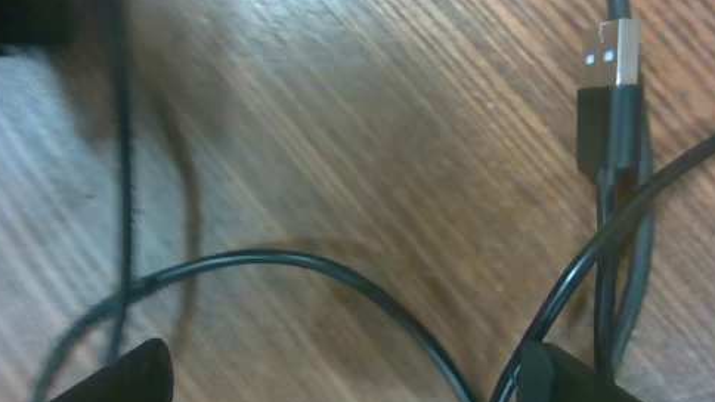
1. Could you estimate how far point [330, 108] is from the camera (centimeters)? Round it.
The camera is 12 cm from point [330, 108].
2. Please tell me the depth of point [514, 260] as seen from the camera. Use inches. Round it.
Point [514, 260] sits about 4 in away.
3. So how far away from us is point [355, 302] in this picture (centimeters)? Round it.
The depth is 12 cm.
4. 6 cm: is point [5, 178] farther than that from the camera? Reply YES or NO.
YES
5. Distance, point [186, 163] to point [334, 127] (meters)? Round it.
approx 0.04 m
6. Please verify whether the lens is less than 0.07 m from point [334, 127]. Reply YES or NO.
NO
